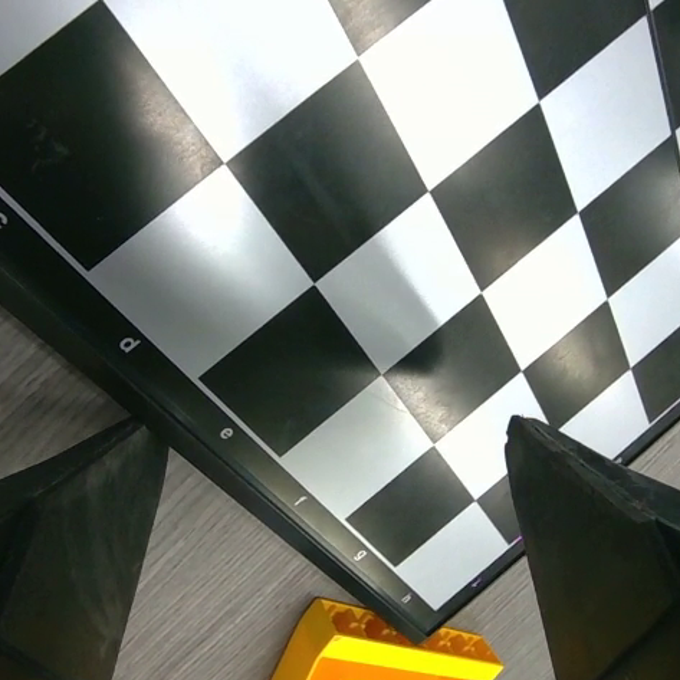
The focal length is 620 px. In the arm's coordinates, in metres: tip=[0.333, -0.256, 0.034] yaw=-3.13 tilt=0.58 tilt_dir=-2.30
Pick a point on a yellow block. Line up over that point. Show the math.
Yellow block: pixel (347, 650)
Spot straight below the gripper: (314, 401)
Error right in the image ≈ 0.008 m
Error up in the image ≈ -0.093 m
Image right, in the arm's axes = (cos(yaw), sin(yaw)) = (cos(-3.13), sin(-3.13)) = (-1.000, -0.012)
Image up, in the arm's axes = (-sin(yaw), cos(yaw)) = (0.012, -1.000)
Move = error right × image right + error up × image up = 0.008 × (-1.000, -0.012) + (-0.093) × (0.012, -1.000) = (-0.009, 0.093) m
New position = tip + move = (0.333, -0.256) + (-0.009, 0.093) = (0.324, -0.163) m
Length of the move = √((-0.009)² + 0.093²) = 0.093 m
Lined up to begin with (within 0.02 m)? 0.093 ≥ 0.02, so no
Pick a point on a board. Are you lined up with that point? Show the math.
Board: pixel (388, 222)
Spot straight below the gripper: (314, 401)
Error right in the image ≈ 0.019 m
Error up in the image ≈ 0.045 m
Image right, in the arm's axes = (cos(yaw), sin(yaw)) = (cos(-3.13), sin(-3.13)) = (-1.000, -0.012)
Image up, in the arm's axes = (-sin(yaw), cos(yaw)) = (0.012, -1.000)
Move = error right × image right + error up × image up = 0.019 × (-1.000, -0.012) + 0.045 × (0.012, -1.000) = (-0.018, -0.045) m
New position = tip + move = (0.333, -0.256) + (-0.018, -0.045) = (0.315, -0.301) m
Length of the move = √((-0.018)² + (-0.045)²) = 0.048 m
Lined up (within 0.02 m)? 0.048 ≥ 0.02, so no
